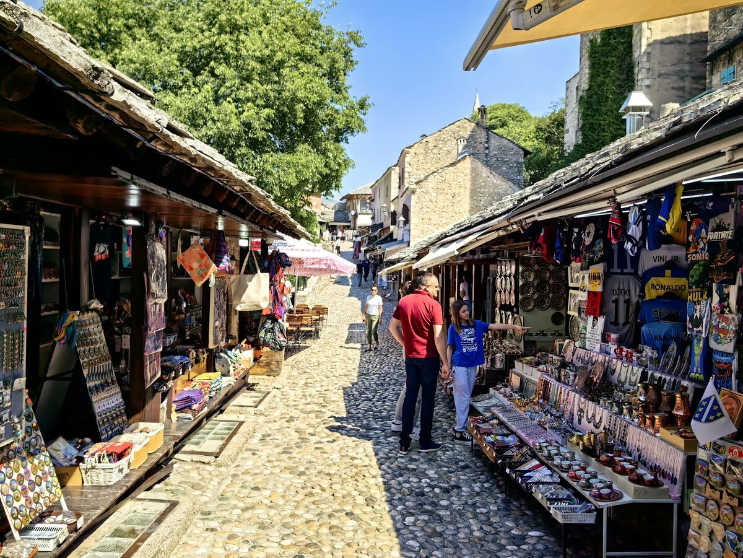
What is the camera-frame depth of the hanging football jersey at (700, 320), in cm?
465.6
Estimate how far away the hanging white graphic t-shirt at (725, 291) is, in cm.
432.4
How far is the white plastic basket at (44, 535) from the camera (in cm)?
356.1
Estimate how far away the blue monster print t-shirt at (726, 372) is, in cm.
425.8
